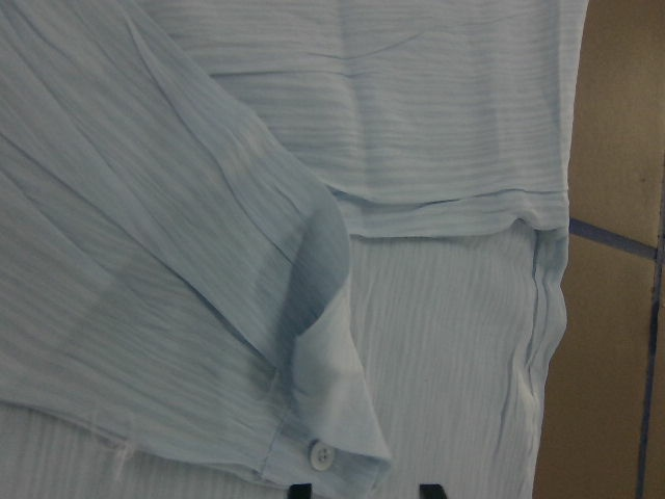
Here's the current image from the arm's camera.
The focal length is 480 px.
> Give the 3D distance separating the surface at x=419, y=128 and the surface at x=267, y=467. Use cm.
16.8 cm.
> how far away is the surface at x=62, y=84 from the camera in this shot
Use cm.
15.3 cm.
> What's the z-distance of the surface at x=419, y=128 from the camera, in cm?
23.8 cm.
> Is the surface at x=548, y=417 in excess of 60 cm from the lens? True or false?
False.
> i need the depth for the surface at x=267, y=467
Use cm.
19.2 cm.
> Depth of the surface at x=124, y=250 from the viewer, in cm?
16.5 cm.
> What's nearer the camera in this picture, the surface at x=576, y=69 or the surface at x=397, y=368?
The surface at x=397, y=368.
